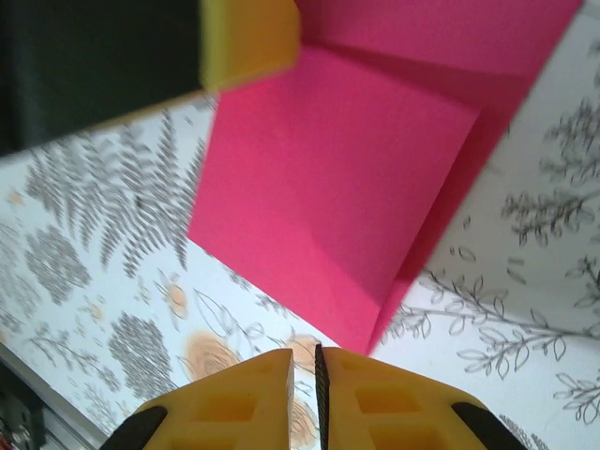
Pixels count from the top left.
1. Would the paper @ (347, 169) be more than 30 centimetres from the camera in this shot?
No
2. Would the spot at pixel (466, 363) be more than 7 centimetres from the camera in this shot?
Yes
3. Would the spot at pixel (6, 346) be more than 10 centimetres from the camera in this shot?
Yes
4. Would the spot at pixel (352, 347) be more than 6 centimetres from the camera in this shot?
Yes
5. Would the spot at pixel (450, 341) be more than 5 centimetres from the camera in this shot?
Yes
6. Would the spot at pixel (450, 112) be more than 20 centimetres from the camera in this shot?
No
